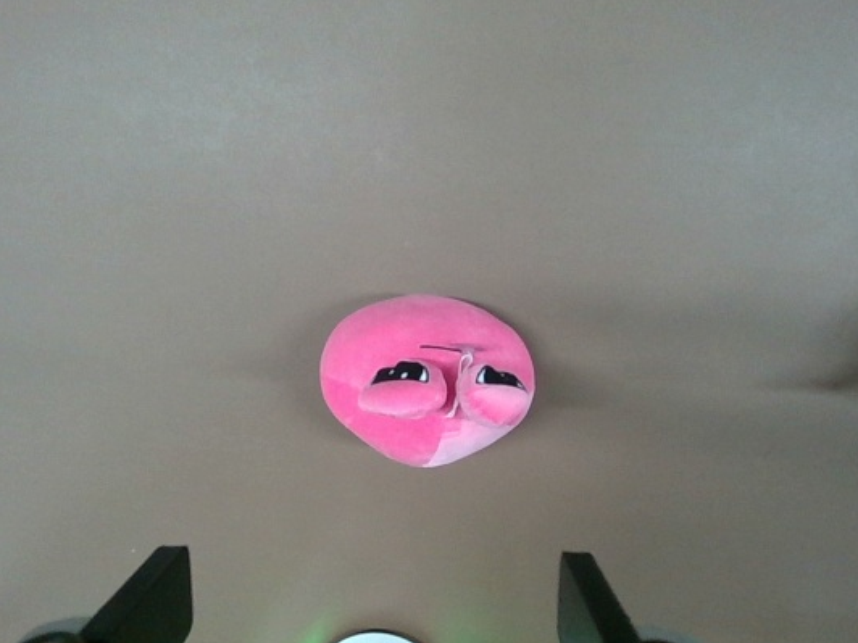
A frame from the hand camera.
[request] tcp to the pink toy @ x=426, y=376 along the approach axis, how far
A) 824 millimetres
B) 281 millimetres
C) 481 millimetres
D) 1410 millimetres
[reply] B)
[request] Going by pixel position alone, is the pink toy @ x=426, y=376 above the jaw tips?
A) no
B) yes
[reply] B)
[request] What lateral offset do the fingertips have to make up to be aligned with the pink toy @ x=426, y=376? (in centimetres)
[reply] right by 1.9 centimetres
